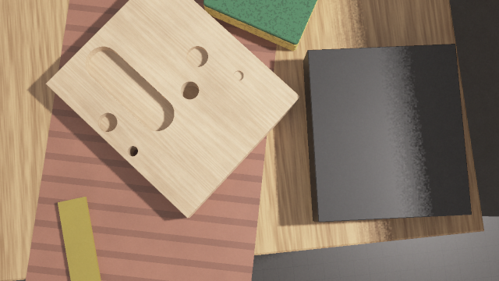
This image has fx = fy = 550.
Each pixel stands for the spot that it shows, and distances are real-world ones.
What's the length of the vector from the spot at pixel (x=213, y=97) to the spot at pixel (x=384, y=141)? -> Around 183 mm
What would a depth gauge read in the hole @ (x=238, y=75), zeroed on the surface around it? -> Around 3 mm
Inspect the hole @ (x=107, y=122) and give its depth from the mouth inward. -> Around 11 mm
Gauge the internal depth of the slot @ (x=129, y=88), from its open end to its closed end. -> Around 13 mm
